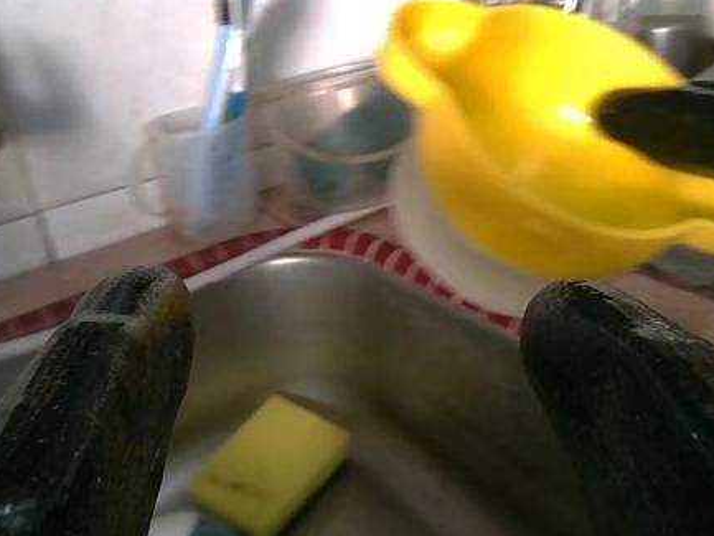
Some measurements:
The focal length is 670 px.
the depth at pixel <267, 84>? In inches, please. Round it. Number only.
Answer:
20
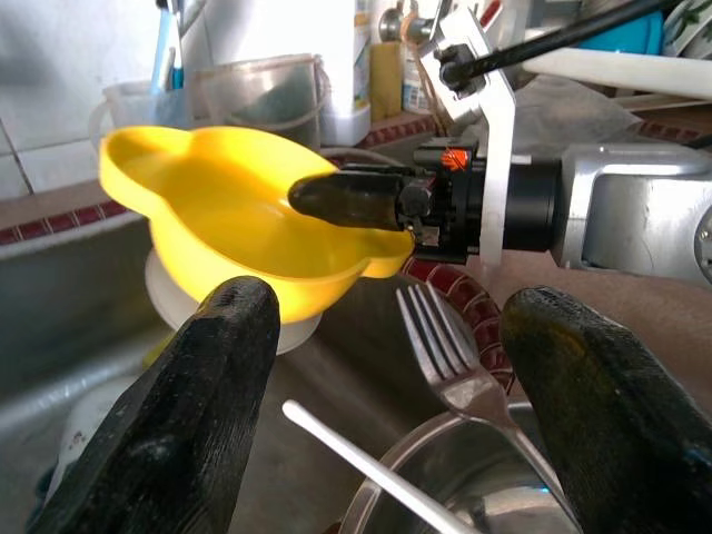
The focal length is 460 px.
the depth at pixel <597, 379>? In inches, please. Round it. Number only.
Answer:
3
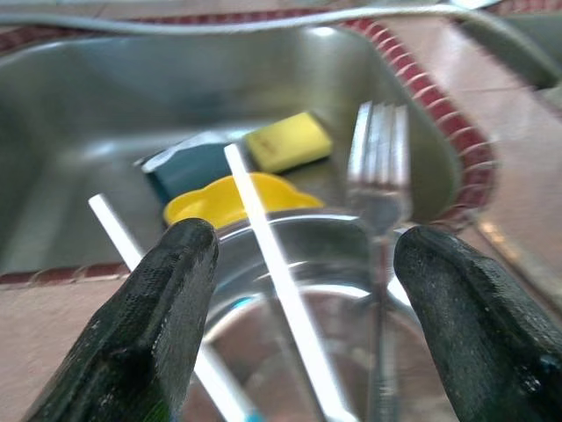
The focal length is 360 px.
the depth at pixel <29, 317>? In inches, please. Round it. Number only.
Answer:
6
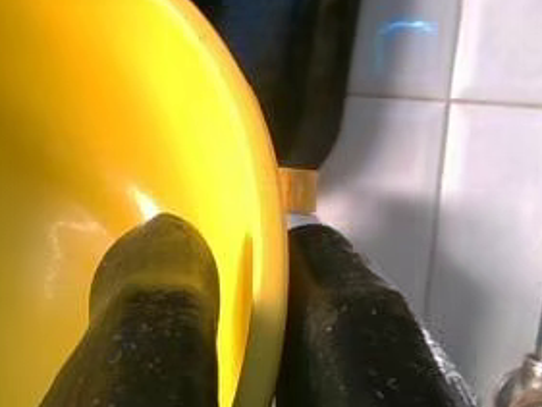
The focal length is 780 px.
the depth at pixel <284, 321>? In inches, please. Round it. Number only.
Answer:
3
